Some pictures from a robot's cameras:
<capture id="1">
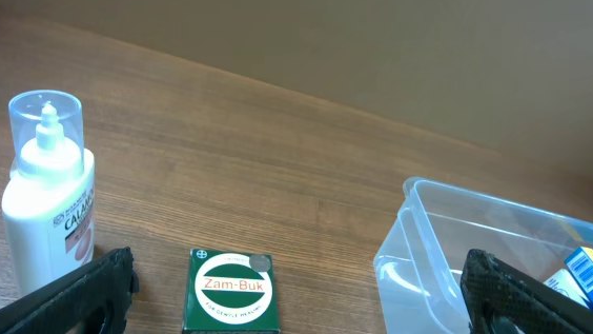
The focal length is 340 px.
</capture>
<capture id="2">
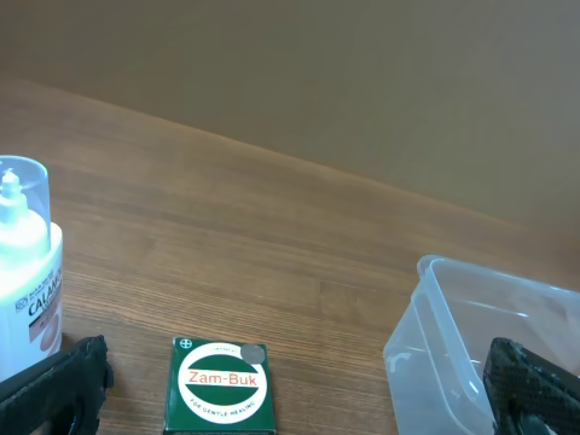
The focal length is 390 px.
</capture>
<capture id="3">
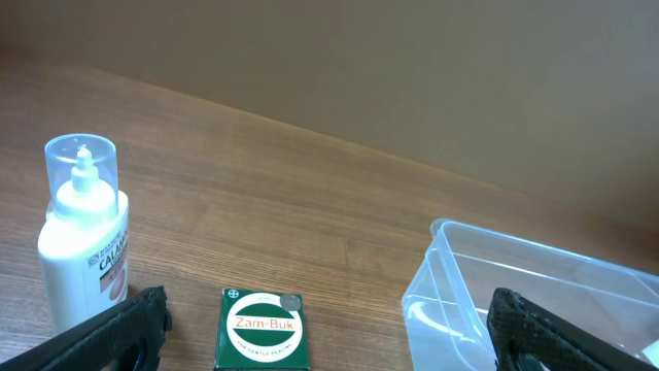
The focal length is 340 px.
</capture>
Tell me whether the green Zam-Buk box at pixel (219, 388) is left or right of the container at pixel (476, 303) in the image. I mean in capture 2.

Left.

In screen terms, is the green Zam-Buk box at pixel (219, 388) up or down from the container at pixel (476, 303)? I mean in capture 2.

Down.

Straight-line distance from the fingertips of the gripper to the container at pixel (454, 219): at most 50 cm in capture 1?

Yes.

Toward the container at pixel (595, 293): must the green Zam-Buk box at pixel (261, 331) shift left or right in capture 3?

Right.

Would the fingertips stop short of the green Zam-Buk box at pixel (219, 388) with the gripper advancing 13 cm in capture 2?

No.

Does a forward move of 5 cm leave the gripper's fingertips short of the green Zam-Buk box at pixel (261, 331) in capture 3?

Yes.

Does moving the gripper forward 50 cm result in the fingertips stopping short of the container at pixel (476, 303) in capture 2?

No.

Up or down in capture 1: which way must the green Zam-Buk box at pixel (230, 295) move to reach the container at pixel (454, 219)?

Up.

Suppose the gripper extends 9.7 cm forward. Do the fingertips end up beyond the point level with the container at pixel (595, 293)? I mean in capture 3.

No.

